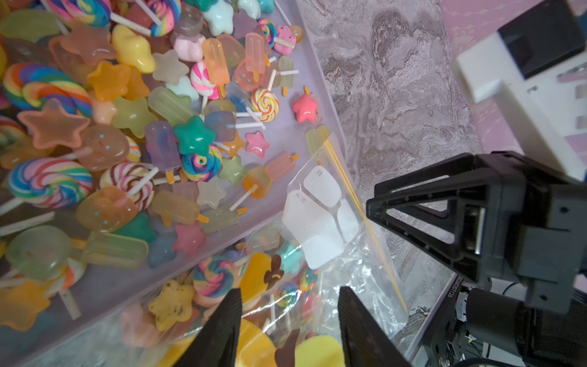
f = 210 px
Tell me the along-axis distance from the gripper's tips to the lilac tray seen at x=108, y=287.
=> 1.7 cm
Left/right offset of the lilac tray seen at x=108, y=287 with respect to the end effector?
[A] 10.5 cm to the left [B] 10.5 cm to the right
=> [A] 10.5 cm to the left
